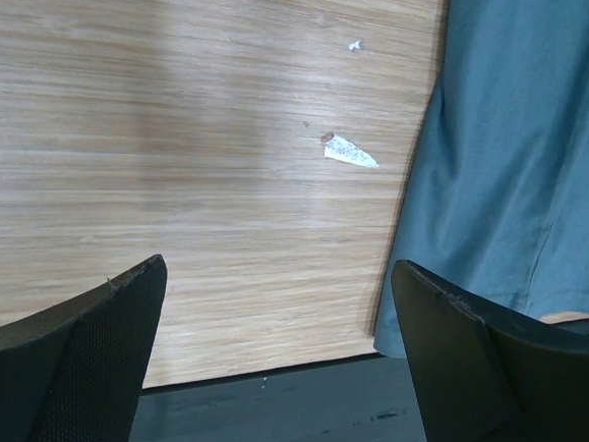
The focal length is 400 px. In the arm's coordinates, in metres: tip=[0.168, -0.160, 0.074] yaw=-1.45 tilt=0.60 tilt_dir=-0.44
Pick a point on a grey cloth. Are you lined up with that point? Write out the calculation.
Grey cloth: pixel (508, 214)
Spot straight below the gripper: (239, 210)
Offset right in the image ≈ 0.174 m
Offset up in the image ≈ -0.020 m
Image right, in the arm's axes = (cos(yaw), sin(yaw)) = (cos(-1.45), sin(-1.45)) = (0.121, -0.993)
Image up, in the arm's axes = (-sin(yaw), cos(yaw)) = (0.993, 0.121)
Move = offset right × image right + offset up × image up = 0.174 × (0.121, -0.993) + (-0.020) × (0.993, 0.121) = (0.001, -0.175) m
Target = tip + move = (0.168, -0.160) + (0.001, -0.175) = (0.169, -0.335) m
Length of the move = √(0.001² + (-0.175)²) = 0.175 m
Lined up (within 0.02 m)? 0.175 ≥ 0.02, so no
